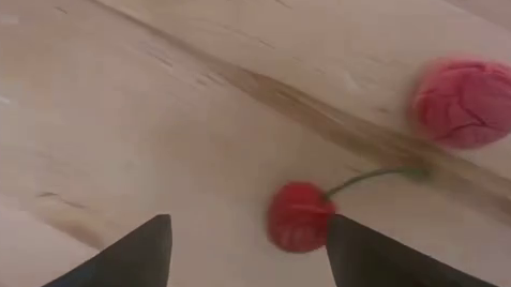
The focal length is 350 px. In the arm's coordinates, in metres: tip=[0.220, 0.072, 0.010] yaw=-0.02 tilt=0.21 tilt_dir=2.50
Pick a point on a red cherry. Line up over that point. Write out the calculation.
Red cherry: at (301, 211)
Spot straight below the gripper: (260, 199)
Offset right in the image ≈ 0.015 m
Offset up in the image ≈ -0.001 m
Image right, in the arm's axes = (cos(yaw), sin(yaw)) = (cos(-0.02), sin(-0.02)) = (1.000, -0.020)
Image up, in the arm's axes = (-sin(yaw), cos(yaw)) = (0.020, 1.000)
Move = offset right * image right + offset up * image up = 0.015 * (1.000, -0.020) + (-0.001) * (0.020, 1.000) = (0.015, -0.001) m
Goal = tip + move = (0.220, 0.072) + (0.015, -0.001) = (0.235, 0.071) m
Distance to move = sqrt(0.015^2 + (-0.001)^2) = 0.015 m
Lined up to begin with (within 0.02 m)? 0.015 < 0.02, so yes
